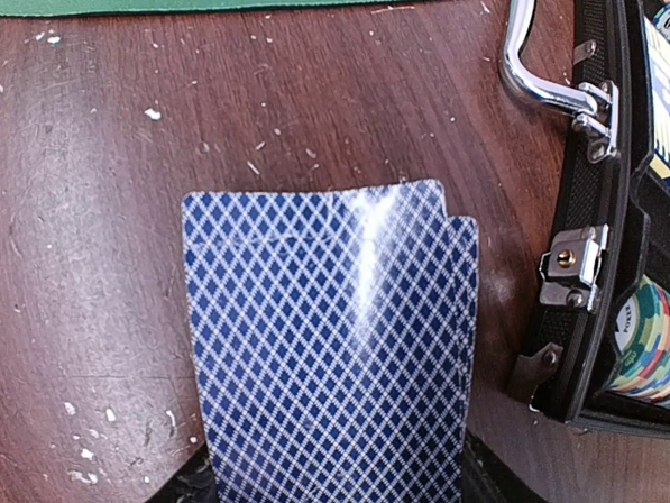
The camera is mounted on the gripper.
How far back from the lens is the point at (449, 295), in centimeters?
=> about 8.3 cm
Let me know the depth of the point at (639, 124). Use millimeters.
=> about 96 mm
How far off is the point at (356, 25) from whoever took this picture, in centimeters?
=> about 11.1 cm
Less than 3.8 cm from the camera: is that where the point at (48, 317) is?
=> no
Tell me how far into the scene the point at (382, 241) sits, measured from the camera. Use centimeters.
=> about 8.3 cm
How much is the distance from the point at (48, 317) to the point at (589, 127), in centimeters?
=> about 17.6 cm
